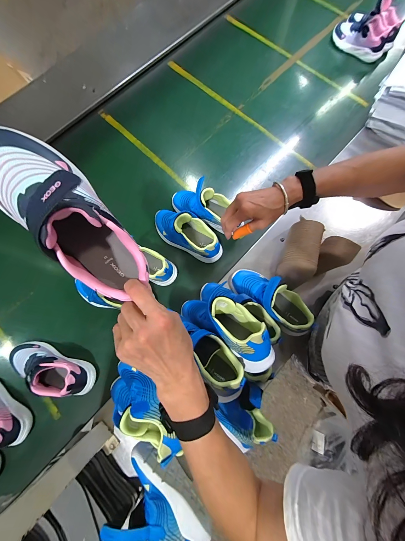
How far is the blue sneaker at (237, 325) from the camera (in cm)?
46.2
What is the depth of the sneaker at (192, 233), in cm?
61.0
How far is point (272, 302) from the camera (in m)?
0.481
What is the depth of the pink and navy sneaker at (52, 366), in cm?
53.7
